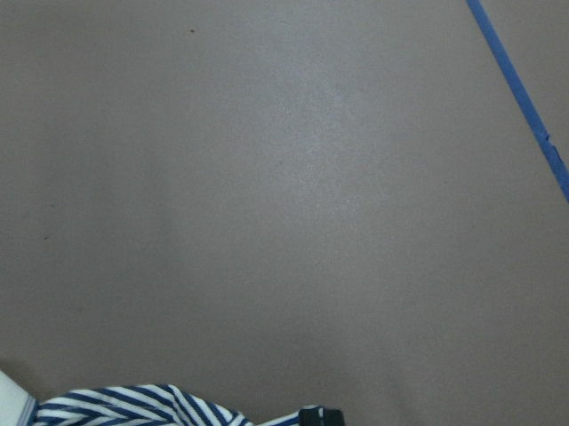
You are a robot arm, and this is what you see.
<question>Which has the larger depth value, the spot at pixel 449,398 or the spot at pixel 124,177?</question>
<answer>the spot at pixel 124,177</answer>
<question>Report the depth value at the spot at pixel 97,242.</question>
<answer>0.252 m</answer>
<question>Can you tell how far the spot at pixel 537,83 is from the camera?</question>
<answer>0.293 m</answer>
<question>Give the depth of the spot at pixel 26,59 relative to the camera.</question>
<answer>0.299 m</answer>
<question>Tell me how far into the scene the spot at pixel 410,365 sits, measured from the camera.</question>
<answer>0.228 m</answer>
